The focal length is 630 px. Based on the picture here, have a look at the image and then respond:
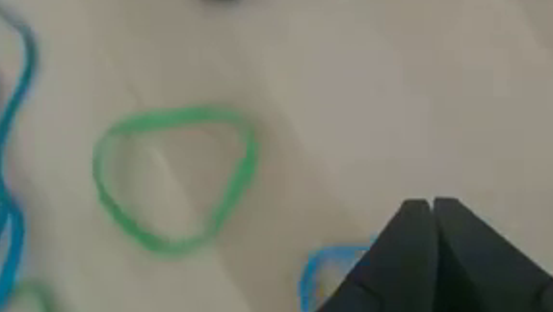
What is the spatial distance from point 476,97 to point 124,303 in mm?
148

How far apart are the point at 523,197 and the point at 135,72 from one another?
5.98 inches

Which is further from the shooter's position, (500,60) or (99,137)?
(99,137)

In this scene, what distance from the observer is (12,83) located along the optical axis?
0.261 metres

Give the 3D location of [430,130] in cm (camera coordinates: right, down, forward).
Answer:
(5.6, -0.9, 22.0)

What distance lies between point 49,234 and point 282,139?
3.74 inches

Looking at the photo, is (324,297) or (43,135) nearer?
(324,297)

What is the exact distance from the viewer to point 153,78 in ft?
0.811

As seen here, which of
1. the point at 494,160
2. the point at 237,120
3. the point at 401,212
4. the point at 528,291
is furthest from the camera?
the point at 237,120

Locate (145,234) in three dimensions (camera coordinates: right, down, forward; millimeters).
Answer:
(-47, 29, 240)

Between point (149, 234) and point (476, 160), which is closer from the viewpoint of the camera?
point (476, 160)

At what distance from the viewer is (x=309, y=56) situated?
0.767 ft

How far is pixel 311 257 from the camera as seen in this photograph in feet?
0.737

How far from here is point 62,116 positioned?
0.833 ft

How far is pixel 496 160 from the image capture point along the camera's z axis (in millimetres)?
213

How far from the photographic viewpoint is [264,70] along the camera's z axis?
0.778 feet

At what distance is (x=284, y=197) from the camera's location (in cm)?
23.0

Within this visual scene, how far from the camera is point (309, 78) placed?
23.3 cm

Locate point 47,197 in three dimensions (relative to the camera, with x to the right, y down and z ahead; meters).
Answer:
(-0.085, 0.015, 0.251)

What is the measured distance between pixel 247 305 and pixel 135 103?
87mm

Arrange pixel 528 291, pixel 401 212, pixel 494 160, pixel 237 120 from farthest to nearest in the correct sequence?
pixel 237 120, pixel 494 160, pixel 401 212, pixel 528 291

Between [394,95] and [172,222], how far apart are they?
0.308 feet

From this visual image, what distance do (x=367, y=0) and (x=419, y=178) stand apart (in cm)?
6.9
